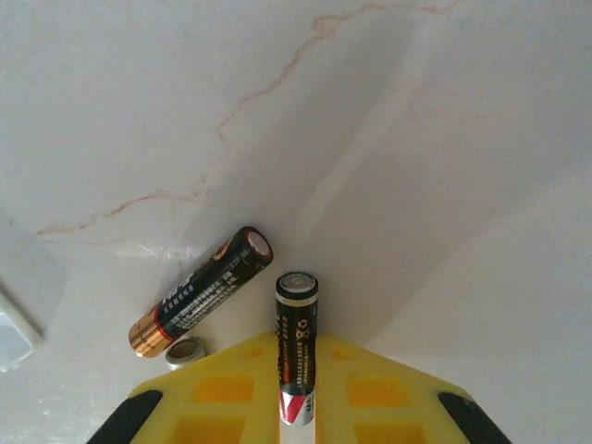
1. Checking: how far is the spot at pixel (195,223) from my camera right now, in mm?
The image puts the spot at pixel (195,223) at a depth of 85 millimetres.
2. From the camera, how far is the spot at pixel (419,72), in mm?
The camera sees the spot at pixel (419,72) at a depth of 69 millimetres.
3. Which is farther out, the spot at pixel (214,348) or the spot at pixel (232,81)?
Measured from the camera, the farther of the spot at pixel (214,348) and the spot at pixel (232,81) is the spot at pixel (214,348).
4. the depth at the spot at pixel (480,280), in mm?
The distance between the lens and the spot at pixel (480,280) is 85 millimetres.
5. Distance of the spot at pixel (511,104) from the lens, in mm?
The image puts the spot at pixel (511,104) at a depth of 70 millimetres.
6. Would you say the spot at pixel (137,147) sits under 40 millimetres away from the camera? (Y/N)
N
7. Compute the norm of the vector from the spot at pixel (232,81) to the spot at pixel (195,223). (Unit: mm)
Straight-line distance, the spot at pixel (232,81) to the spot at pixel (195,223): 33 millimetres.
8. Let me check the distance from the spot at pixel (214,348) to the spot at pixel (419,72). (Unit: mm)
The real-world distance between the spot at pixel (214,348) and the spot at pixel (419,72) is approximately 83 millimetres.
